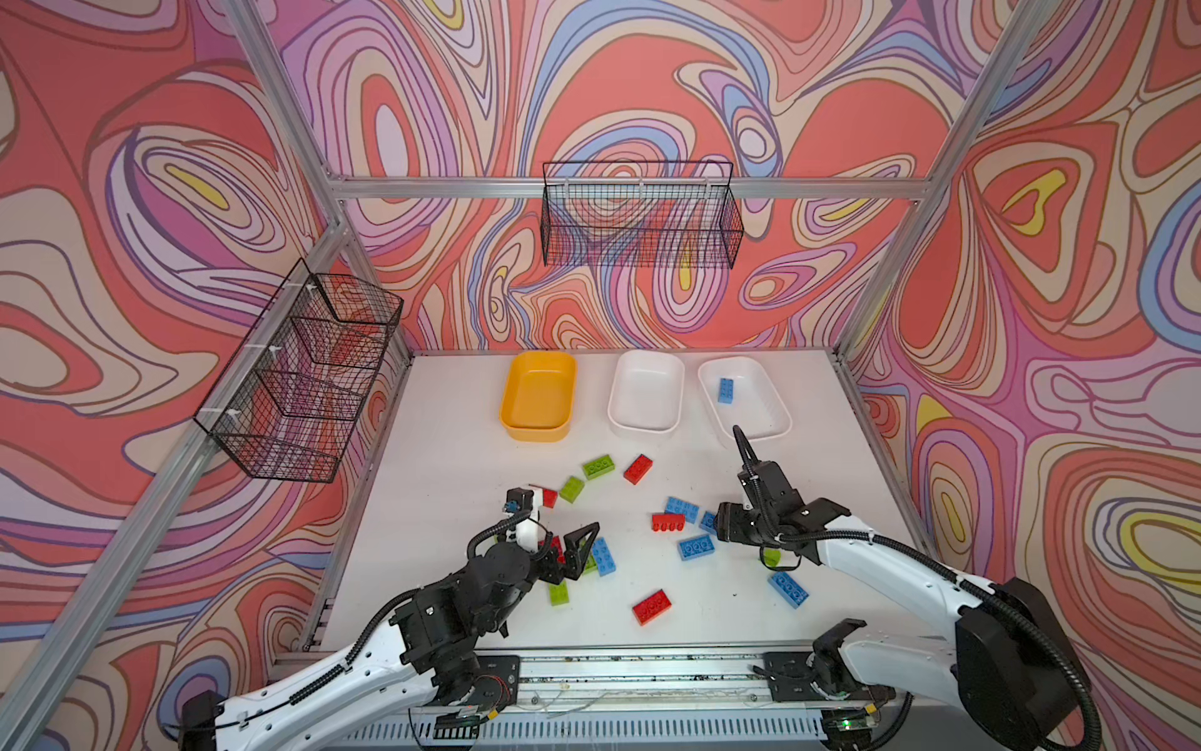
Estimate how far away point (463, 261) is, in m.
1.09
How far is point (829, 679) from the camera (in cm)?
66.2
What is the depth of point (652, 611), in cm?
81.3
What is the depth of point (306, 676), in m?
0.49
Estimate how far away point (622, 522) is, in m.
0.92
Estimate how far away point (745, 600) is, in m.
0.83
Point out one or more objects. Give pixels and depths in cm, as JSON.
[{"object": "red lego brick", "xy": [647, 611], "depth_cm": 80.8}, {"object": "red lego brick", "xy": [635, 473], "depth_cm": 99.1}]
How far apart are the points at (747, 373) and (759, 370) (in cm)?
3.1
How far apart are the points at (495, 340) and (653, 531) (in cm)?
67.7
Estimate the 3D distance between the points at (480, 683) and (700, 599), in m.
0.39
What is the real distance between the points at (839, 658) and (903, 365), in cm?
69.0
